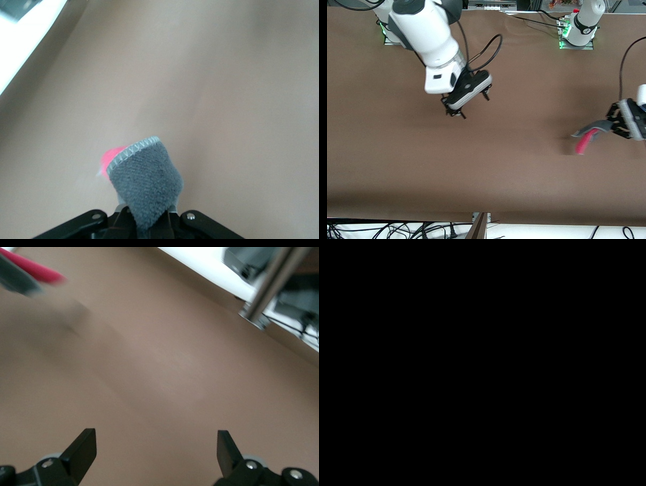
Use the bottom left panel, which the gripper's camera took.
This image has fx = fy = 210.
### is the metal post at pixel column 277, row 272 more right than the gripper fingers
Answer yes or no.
yes

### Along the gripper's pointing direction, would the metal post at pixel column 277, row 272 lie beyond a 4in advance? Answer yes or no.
yes

